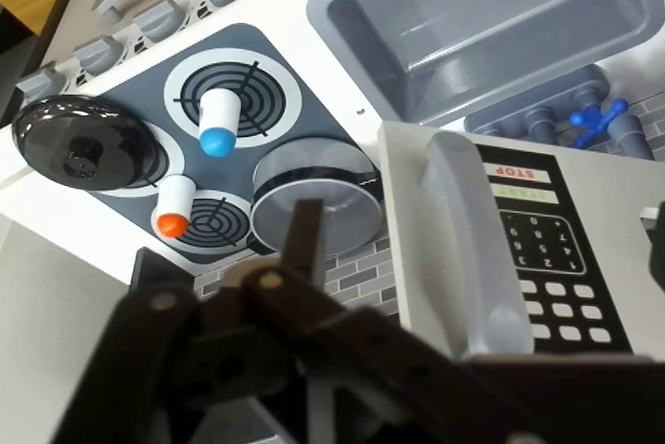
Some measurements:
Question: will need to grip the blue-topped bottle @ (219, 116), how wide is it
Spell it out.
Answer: thirty-three millimetres

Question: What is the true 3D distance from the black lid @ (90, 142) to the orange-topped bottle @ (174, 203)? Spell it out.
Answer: ninety-four millimetres

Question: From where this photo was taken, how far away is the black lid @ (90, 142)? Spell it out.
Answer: five hundred thirty-nine millimetres

